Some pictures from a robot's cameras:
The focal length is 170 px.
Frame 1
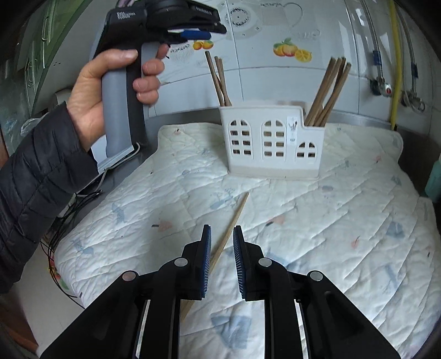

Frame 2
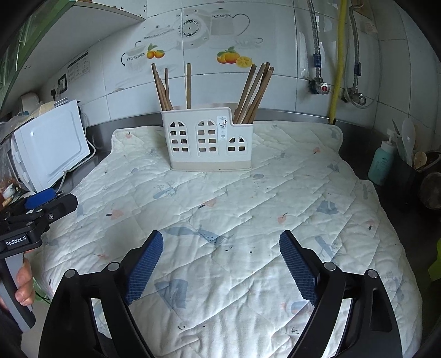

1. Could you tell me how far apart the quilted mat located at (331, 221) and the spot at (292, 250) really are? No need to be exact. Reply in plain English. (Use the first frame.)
Close to 0.09 meters.
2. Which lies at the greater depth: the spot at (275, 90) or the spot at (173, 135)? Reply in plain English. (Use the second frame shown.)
Farther: the spot at (275, 90)
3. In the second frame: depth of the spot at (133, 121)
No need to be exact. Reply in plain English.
The depth is 0.51 meters.
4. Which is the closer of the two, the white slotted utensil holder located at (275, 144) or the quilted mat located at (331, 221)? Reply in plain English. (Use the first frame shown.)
The quilted mat is closest.
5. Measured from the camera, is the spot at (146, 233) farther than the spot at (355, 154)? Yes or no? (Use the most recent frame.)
No.
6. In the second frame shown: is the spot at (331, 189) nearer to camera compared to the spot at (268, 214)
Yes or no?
No.
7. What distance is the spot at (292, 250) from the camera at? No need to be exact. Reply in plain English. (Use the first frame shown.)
That's 0.19 meters.
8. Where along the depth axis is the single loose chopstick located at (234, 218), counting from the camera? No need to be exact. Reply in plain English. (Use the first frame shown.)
I'd say 0.26 meters.
